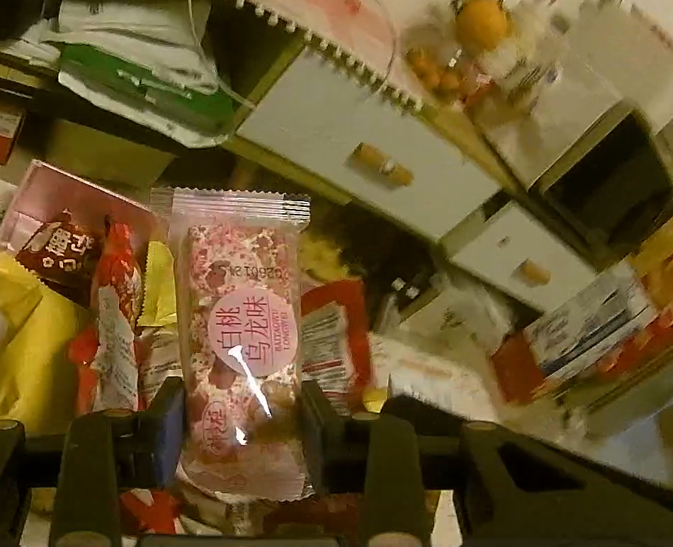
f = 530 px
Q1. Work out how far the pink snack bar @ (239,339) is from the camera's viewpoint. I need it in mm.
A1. 147

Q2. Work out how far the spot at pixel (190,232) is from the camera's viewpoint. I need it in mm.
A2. 160

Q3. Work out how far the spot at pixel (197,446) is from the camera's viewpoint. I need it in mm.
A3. 135

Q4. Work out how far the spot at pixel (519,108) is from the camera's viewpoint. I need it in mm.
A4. 974

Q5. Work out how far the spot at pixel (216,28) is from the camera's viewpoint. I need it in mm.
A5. 735

